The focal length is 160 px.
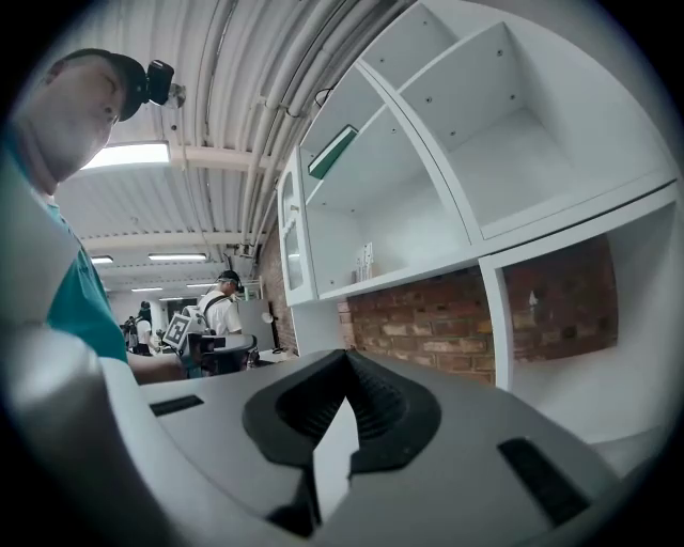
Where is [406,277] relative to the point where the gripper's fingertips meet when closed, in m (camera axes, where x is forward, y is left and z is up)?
(0.129, -0.098, 0.044)

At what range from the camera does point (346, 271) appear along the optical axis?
549mm

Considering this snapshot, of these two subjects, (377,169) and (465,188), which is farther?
(377,169)

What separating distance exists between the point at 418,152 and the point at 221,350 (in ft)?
1.476

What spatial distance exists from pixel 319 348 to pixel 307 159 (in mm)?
839

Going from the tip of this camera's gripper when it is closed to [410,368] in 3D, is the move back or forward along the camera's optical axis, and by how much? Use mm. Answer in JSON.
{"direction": "back", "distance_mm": 27}

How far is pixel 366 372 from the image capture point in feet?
0.275

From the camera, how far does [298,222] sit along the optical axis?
52.8 cm

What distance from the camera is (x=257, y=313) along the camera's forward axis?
2317mm

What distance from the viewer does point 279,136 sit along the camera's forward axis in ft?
3.288

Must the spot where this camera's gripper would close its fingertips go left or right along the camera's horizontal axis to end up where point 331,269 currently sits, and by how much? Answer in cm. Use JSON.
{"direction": "left", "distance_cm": 4.0}

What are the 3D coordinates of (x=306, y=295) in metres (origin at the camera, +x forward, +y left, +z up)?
(0.490, 0.125, -0.075)

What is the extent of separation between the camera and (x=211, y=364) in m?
0.205

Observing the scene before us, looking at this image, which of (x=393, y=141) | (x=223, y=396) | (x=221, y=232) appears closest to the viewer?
(x=223, y=396)

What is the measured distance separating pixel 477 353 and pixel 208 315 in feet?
5.448

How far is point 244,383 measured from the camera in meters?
0.056

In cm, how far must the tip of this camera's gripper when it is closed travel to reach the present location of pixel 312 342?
66.5

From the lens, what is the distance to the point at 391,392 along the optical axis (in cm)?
6.3

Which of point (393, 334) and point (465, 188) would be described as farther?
point (393, 334)

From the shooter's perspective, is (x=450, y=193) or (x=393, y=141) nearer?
(x=450, y=193)

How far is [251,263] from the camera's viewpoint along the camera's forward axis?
367.9 centimetres

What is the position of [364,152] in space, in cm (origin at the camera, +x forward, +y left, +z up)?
(34.6, -4.6, 29.4)

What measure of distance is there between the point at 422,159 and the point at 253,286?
11.683 ft

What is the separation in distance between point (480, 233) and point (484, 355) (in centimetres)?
42.8

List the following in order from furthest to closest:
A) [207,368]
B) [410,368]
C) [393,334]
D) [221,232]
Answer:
[221,232], [393,334], [207,368], [410,368]

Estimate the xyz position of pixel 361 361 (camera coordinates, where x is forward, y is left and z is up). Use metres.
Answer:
(0.093, -0.010, -0.057)

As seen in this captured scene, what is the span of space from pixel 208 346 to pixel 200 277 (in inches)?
191.63
